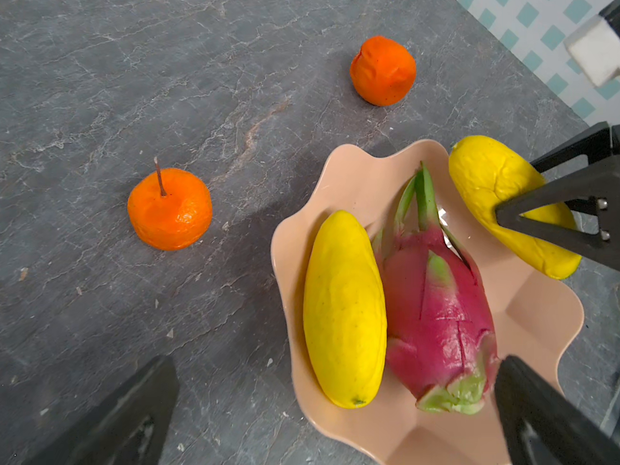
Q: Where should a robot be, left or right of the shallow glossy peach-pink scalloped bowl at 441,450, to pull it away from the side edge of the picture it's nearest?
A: Left.
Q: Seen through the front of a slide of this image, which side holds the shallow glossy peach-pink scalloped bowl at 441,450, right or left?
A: Right.
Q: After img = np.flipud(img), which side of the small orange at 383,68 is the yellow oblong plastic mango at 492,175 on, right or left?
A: Right.
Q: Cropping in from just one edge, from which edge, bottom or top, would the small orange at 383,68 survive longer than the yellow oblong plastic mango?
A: Bottom.
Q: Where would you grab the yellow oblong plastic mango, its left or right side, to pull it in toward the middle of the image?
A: Left.
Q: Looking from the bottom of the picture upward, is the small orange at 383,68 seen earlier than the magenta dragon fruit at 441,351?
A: No.
